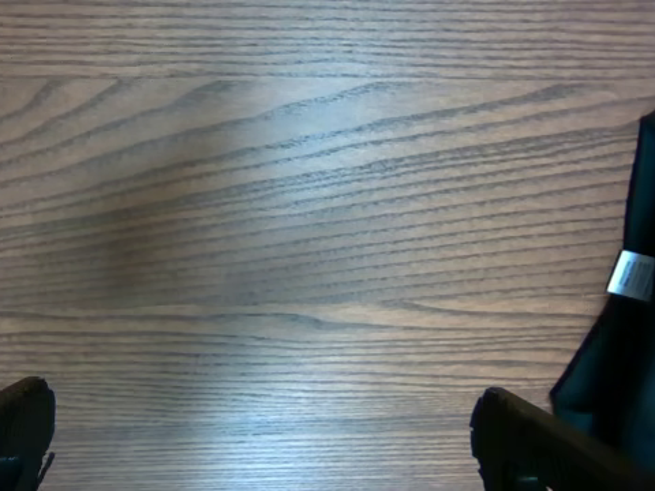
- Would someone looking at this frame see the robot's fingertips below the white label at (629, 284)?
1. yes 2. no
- 1
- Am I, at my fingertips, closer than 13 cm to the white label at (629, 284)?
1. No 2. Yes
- 1
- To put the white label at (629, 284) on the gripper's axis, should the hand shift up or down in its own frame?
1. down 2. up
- 1
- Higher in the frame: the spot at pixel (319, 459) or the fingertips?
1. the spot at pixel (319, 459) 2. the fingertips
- 2
